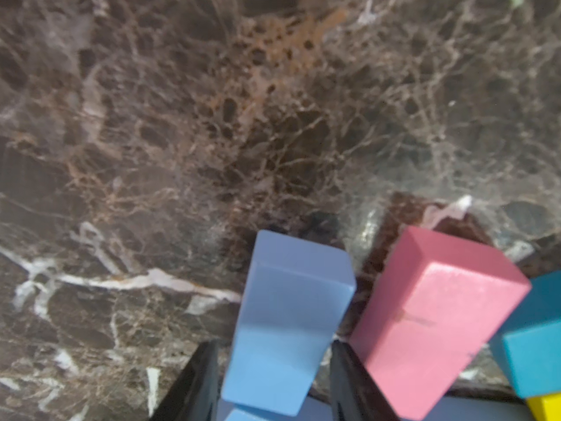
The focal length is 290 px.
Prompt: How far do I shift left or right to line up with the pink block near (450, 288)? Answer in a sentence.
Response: Relative to the jaws, the side-to-side position of the pink block near (450, 288) is 1.8 inches right.

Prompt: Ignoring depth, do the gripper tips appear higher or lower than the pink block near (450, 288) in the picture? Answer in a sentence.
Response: The gripper tips are lower in the picture.

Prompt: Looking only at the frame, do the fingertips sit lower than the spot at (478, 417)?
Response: No.

